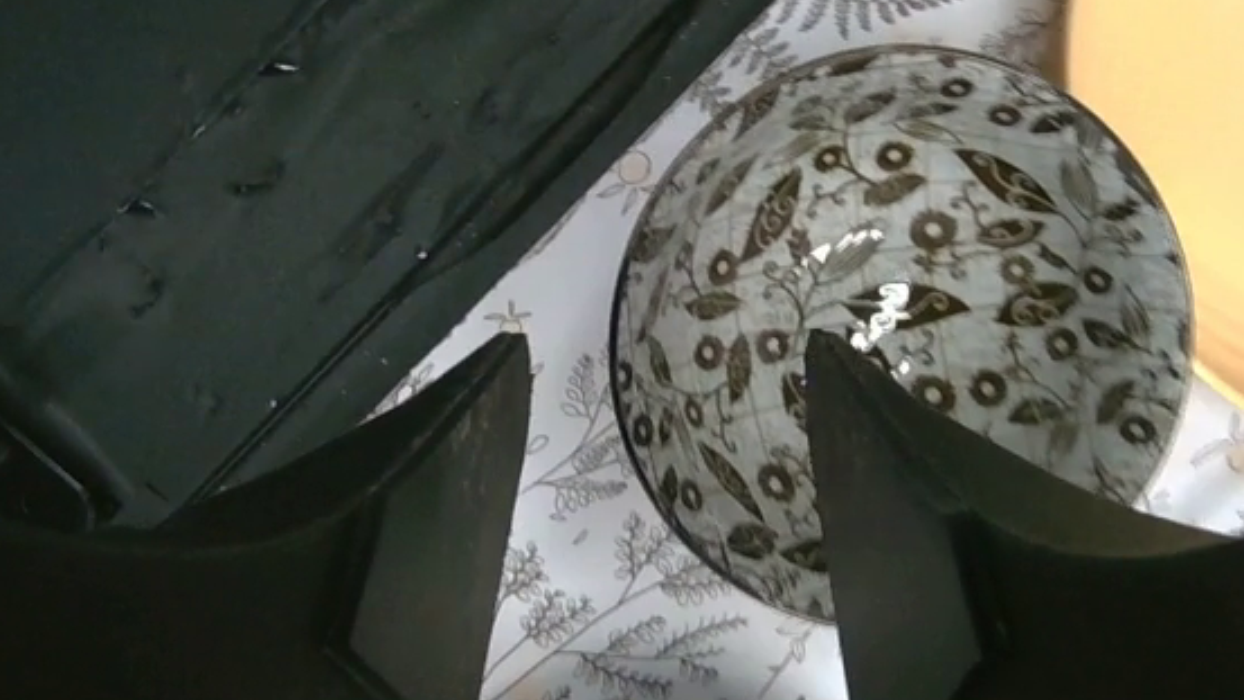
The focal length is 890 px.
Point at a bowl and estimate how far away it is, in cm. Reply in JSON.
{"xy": [914, 201], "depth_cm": 21.5}
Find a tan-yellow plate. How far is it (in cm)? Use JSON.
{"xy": [1229, 25], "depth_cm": 22.6}
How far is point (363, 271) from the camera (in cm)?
22.3
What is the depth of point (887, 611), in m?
0.087
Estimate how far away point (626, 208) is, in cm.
22.5
